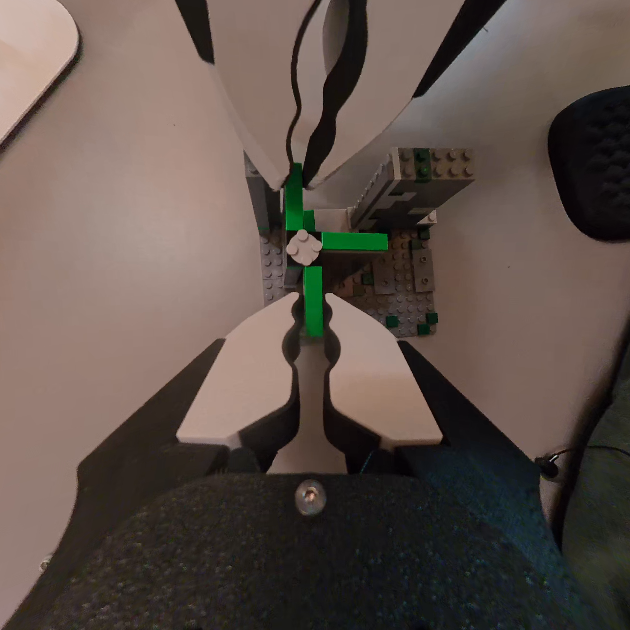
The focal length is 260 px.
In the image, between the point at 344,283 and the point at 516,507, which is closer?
the point at 516,507

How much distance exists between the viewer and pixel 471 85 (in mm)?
225

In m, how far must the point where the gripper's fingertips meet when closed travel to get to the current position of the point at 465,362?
0.15

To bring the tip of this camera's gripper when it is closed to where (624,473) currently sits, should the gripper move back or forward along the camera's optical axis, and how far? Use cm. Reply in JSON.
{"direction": "forward", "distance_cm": 3.6}

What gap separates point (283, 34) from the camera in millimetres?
67

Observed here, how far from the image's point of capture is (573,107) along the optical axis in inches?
8.78

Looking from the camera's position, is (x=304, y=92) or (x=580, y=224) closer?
(x=304, y=92)

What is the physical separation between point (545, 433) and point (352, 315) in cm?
22.6

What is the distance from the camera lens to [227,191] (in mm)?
191

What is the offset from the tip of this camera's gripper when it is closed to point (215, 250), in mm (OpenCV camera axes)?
(-69, -37, 44)

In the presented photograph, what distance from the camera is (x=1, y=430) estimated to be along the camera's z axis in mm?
162

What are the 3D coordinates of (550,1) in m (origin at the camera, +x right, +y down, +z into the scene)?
(0.215, -0.286, 0.241)

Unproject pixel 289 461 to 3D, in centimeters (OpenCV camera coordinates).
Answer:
(-1.8, 10.4, 18.7)

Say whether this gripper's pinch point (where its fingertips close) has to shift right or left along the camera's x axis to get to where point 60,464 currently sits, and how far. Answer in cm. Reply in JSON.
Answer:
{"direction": "left", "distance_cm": 15.8}

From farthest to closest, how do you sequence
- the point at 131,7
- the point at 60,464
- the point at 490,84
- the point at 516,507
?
the point at 490,84 > the point at 131,7 > the point at 60,464 > the point at 516,507

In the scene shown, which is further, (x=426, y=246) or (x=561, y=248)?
(x=561, y=248)

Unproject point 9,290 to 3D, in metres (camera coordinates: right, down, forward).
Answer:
(-0.193, -0.016, 0.167)

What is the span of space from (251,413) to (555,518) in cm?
29.1

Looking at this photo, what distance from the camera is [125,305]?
17.7 centimetres

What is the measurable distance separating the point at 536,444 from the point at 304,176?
0.27 metres

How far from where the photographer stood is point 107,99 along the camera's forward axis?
0.18m

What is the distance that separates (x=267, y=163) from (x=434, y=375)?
97mm

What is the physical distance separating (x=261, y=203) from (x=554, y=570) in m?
0.16

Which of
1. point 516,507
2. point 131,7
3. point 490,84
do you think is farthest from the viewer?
point 490,84

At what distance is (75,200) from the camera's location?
17.6 centimetres

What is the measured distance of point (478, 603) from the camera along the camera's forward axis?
1.50 inches

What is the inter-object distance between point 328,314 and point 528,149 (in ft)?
0.84
